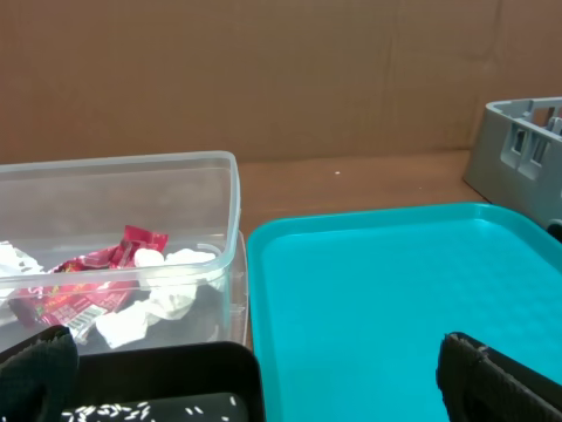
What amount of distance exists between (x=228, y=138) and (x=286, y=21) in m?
0.186

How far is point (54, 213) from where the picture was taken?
394mm

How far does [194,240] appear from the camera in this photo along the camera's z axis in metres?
0.415

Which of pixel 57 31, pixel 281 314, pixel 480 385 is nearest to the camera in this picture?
pixel 480 385

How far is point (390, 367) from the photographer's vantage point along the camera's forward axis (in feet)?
0.919

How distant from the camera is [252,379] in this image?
0.795 feet

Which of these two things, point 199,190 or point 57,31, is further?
point 57,31

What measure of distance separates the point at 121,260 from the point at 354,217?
0.826ft

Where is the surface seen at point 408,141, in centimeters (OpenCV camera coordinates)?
(20.1, -11.1, 61.6)

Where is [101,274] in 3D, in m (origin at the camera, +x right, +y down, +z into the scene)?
(-0.106, 0.038, 0.217)

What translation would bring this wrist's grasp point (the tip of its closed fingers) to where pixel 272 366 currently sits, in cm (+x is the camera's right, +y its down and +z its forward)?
(0.0, 8.0, 18.3)

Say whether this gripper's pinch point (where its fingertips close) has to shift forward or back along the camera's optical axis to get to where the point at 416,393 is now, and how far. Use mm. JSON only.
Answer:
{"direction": "forward", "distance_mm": 168}

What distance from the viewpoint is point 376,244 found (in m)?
0.413

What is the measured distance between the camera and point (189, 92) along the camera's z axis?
55.3 centimetres

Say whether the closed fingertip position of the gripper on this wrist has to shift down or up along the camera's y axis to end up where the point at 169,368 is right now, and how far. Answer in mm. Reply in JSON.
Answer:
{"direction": "down", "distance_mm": 70}

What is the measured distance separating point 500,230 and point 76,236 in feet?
1.544

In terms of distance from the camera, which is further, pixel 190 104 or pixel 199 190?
pixel 190 104

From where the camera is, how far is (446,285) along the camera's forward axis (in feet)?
1.165

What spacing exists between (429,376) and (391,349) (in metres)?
0.031

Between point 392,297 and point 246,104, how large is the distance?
0.359 metres

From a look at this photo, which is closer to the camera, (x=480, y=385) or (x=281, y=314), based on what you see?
(x=480, y=385)

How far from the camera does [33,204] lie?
15.08 inches

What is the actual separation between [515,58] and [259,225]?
44.8 centimetres

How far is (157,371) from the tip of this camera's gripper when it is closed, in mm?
183

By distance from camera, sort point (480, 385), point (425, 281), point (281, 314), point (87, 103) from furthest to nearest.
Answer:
point (87, 103) > point (425, 281) > point (281, 314) > point (480, 385)

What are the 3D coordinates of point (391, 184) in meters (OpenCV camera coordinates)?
(0.153, -0.037, 0.539)

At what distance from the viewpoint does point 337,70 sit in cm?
55.3
